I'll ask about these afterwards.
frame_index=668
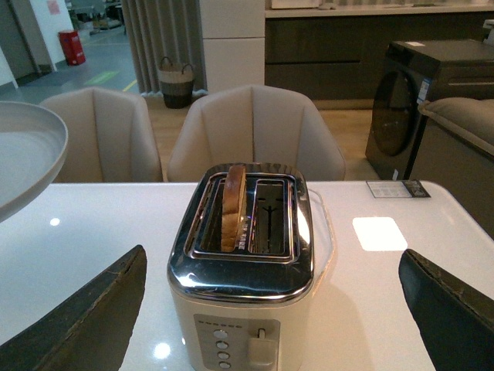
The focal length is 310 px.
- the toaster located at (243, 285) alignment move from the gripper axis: 1.2 cm left, 14.9 cm down
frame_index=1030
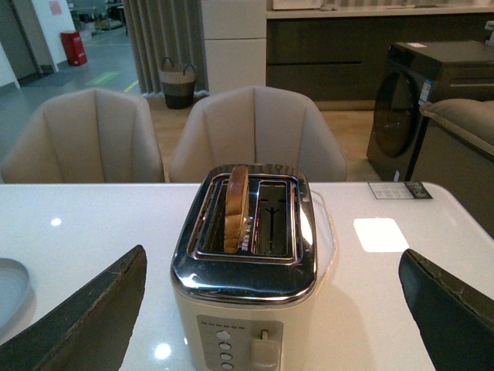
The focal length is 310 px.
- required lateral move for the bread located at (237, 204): left
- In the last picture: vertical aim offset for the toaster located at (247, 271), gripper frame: 14.8 cm down
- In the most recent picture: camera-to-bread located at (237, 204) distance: 34.7 cm
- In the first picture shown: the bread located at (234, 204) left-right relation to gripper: left
